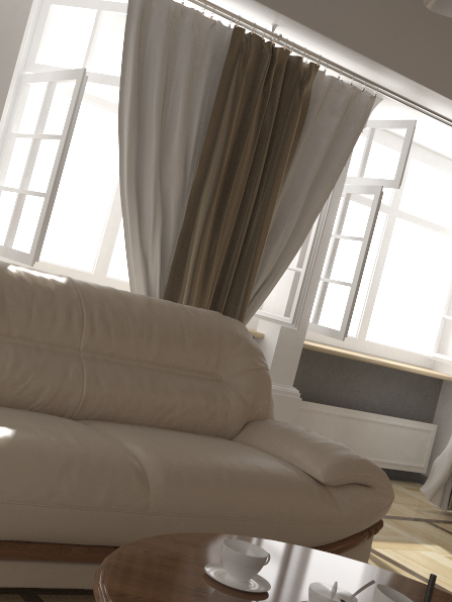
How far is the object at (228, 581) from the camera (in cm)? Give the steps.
Opposite edges: (204, 570), (270, 588)
True size ≈ 15.0 cm
Apparent size = sqrt((270 - 204)^2 + (588 - 570)^2) = 68 px
Focal length ≈ 900 px
Distance = focal length * true size / apparent size = 900 * 15.0 / 68 = 198.5 cm
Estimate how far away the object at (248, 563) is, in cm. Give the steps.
Opposite edges: (221, 557), (270, 557)
True size ≈ 10.6 cm
Apparent size = 270 - 221 = 49 px
Distance = focal length * true size / apparent size = 900 * 10.6 / 49 = 194.7 cm
